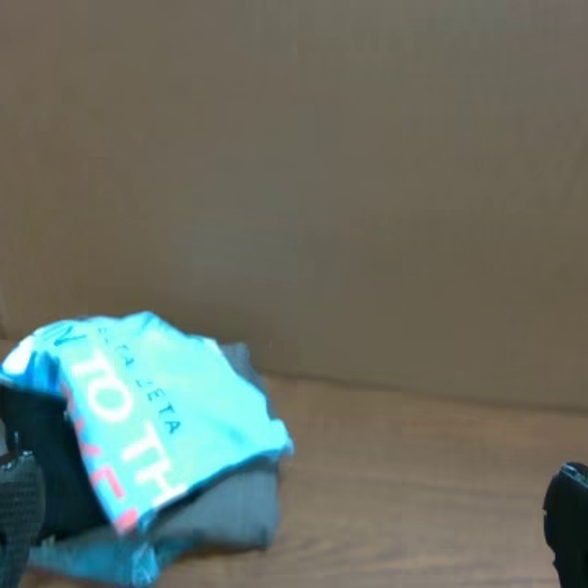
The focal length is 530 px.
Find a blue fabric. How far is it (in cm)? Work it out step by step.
Location: (172, 422)
Edge pixels: (78, 320), (204, 483)
Size in the image = √((204 - 78)² + (483 - 320)²) = 206 px
Real size ≈ 19.2 cm
Depth = focal length · real size / size in the image = 530 · 19.2 / 206 = 49.4 cm
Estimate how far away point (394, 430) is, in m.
0.657
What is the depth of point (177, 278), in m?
0.673
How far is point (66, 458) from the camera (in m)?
0.431
